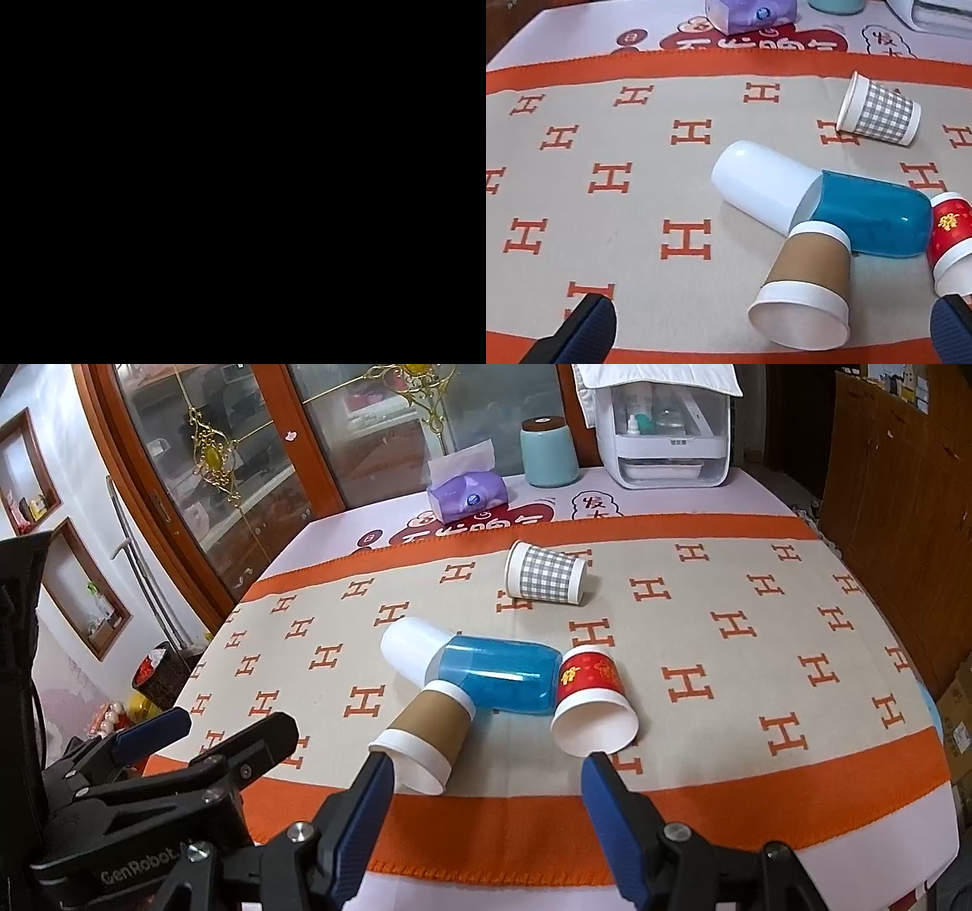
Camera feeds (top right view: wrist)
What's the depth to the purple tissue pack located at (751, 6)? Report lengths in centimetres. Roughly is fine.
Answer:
59 cm
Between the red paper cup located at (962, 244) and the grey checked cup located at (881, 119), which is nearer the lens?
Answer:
The red paper cup
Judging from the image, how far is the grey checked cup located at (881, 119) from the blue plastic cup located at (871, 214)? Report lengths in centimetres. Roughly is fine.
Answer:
14 cm
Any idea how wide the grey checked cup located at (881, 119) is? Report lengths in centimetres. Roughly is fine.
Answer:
6 cm
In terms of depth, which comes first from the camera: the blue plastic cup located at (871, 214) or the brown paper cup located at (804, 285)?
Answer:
The brown paper cup
